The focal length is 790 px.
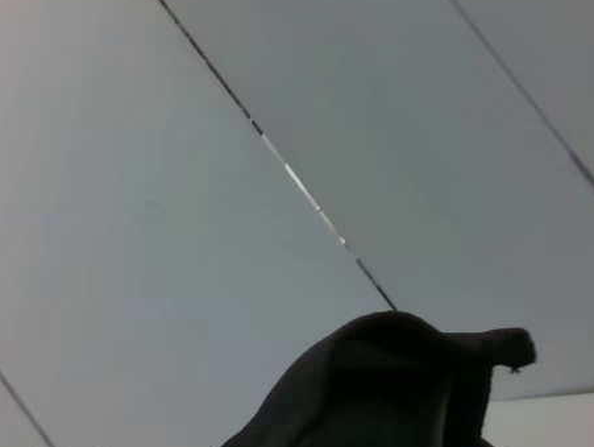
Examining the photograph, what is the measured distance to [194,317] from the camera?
2.976ft

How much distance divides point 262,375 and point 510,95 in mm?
444

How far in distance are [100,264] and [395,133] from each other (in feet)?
1.16

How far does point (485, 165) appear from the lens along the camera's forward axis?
714mm

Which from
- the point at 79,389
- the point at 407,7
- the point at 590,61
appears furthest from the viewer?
the point at 79,389

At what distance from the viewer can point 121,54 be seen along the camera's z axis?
3.089ft

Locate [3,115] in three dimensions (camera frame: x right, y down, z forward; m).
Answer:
(-0.323, -0.119, 0.881)

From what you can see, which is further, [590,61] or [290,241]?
[290,241]

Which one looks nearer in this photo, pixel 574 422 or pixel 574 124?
pixel 574 124

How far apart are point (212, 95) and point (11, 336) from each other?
1.180ft

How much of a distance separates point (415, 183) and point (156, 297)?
317 mm

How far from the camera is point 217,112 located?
0.97 m

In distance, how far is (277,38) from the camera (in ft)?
2.79

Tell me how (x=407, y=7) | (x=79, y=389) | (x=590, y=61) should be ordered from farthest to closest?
(x=79, y=389), (x=407, y=7), (x=590, y=61)

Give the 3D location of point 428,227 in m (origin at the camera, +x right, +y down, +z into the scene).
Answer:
(0.137, 0.004, 0.831)

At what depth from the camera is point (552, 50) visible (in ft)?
1.94

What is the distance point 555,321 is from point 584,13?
0.32m

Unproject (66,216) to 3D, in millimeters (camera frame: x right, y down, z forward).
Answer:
(-253, -7, 881)

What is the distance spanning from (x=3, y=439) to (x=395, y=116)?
50.5 cm

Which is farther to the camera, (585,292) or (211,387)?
(211,387)

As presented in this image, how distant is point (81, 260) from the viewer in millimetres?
877

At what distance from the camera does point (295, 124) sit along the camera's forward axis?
0.91m

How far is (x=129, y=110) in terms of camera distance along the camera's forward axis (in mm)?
932
